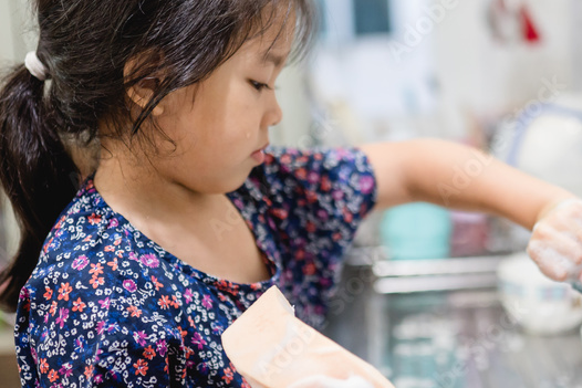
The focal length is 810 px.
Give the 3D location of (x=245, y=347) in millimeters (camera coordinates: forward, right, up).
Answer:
(652, -35, -121)

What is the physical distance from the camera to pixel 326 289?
3.65 ft

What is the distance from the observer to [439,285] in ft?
5.16

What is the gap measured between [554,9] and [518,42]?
12cm

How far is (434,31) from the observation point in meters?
2.39

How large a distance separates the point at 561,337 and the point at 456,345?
180 millimetres

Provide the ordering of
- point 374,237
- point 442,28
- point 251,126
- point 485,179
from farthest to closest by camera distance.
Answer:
point 442,28
point 374,237
point 485,179
point 251,126

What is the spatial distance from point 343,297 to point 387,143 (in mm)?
486

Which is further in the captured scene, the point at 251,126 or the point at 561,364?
the point at 561,364

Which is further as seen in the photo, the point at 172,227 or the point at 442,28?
the point at 442,28

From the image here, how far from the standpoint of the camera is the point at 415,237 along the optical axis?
1.67 m

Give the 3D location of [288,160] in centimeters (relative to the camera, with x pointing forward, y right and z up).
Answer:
(108, 0, 4)

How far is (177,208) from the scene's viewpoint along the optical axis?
894mm

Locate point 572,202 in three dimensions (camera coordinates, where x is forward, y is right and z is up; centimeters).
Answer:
(87, 31, -1)

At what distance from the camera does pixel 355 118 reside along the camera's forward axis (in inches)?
80.0

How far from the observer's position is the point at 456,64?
234 cm

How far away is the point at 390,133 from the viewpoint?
2.33 meters

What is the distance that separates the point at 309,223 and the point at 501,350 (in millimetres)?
418

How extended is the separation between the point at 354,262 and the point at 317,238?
1.97 ft

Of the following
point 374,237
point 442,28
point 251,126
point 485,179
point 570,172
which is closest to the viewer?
point 251,126

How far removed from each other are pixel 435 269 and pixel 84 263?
967mm

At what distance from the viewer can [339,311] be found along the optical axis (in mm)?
1480

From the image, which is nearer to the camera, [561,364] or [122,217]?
[122,217]
